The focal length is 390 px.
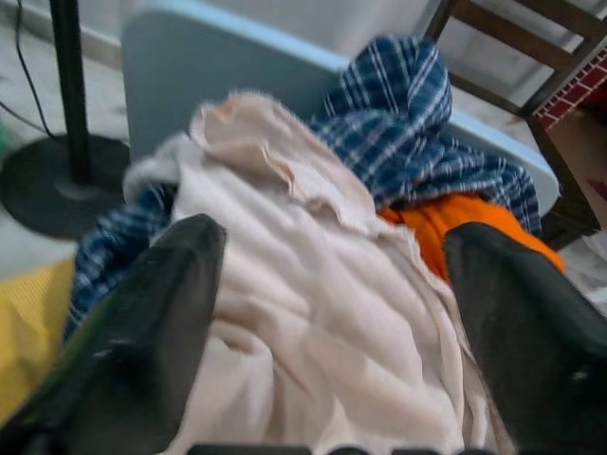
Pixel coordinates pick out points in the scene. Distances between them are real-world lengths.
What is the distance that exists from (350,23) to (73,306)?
0.969 m

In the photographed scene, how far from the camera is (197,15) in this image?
252mm

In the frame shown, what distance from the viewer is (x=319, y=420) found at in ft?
0.380

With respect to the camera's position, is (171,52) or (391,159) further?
(171,52)

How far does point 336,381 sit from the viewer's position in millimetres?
122

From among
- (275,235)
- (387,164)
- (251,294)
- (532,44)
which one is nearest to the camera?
(251,294)

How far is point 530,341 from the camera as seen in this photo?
0.214 ft

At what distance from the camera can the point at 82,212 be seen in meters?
0.817

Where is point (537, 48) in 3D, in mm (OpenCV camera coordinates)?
(526, -395, 854)

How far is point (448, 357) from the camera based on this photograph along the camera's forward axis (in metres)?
0.135

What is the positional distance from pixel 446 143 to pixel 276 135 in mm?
146

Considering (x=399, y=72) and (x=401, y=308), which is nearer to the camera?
(x=401, y=308)

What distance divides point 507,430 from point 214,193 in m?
0.128

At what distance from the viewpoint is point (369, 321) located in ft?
0.435

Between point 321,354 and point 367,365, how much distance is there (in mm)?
15

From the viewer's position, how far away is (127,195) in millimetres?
186

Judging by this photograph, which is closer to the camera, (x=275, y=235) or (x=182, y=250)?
(x=182, y=250)

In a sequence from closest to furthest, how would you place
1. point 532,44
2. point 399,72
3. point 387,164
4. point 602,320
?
point 602,320
point 387,164
point 399,72
point 532,44

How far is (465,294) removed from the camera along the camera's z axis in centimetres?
9.1

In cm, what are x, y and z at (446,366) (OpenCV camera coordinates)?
(5.1, 5.1, 13.5)

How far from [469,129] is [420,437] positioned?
240 mm

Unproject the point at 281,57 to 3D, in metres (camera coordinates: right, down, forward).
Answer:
(-0.016, -0.116, 0.265)

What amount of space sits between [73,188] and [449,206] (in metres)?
0.855
